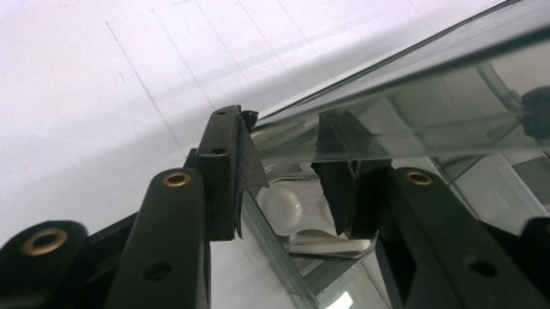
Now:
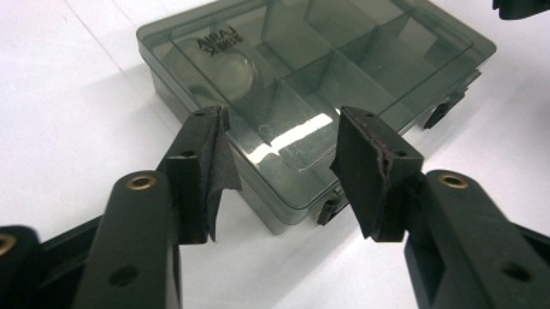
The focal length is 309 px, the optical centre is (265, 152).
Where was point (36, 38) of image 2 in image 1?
[87, 105]
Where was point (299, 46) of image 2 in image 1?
hidden
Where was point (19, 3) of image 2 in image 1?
[65, 48]
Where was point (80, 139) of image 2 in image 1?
hidden
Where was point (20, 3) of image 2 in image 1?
[67, 48]
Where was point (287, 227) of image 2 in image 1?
out of view
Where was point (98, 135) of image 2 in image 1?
hidden
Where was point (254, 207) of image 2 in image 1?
out of view
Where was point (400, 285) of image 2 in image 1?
out of view
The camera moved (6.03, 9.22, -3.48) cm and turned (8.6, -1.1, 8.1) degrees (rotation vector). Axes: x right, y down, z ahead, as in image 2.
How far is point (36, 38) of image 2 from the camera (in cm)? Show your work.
Match in image 1: (87, 105)
Lens distortion: small
Corrected for the turn = (87, 105) rotated by (-8.6, 1.1, -8.1) degrees = (94, 176)
Shift in y = 176 − 38 = 138 px
Pixels from centre = 176 − 152 = 24 px
Depth = (focal length × move down − pixels from centre × move ahead) / shift = (309 × 9.22 − 24 × (-3.48)) / 138 = (2848.98 − (-83.52)) / 138 = 2932.5 / 138 = 21.2 cm
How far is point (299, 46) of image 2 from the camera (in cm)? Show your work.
Match in image 1: hidden, so can't triangulate
Depth ≈ 19.5 cm
